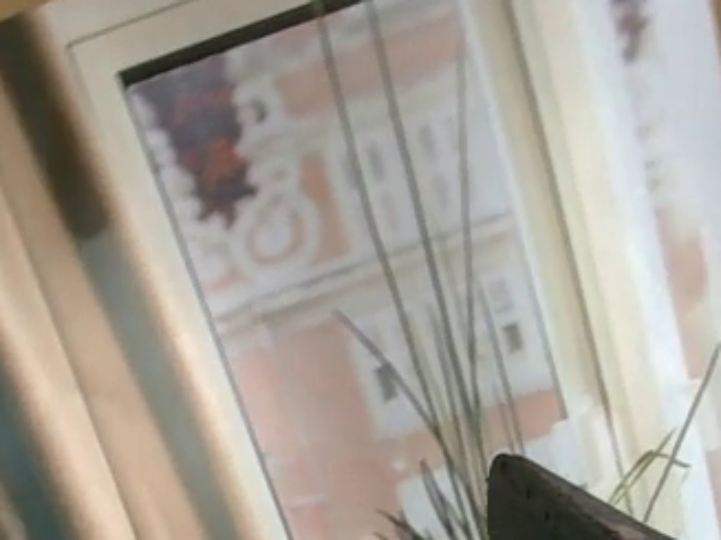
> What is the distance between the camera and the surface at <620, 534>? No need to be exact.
109mm
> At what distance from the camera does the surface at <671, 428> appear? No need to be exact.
329mm
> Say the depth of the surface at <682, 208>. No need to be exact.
312mm
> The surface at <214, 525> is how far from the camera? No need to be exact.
310mm
